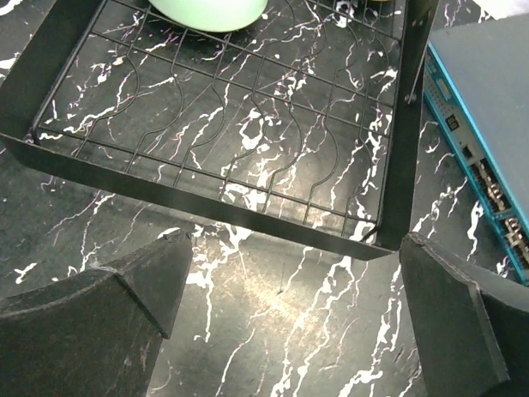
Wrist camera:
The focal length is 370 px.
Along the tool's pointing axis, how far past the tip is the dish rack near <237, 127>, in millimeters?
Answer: Approximately 185 mm.
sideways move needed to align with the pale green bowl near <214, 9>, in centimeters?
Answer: 7.2 cm to the left.
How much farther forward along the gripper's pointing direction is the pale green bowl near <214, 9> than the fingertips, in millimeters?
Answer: Approximately 239 mm.
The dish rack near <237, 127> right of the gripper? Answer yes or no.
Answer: No.
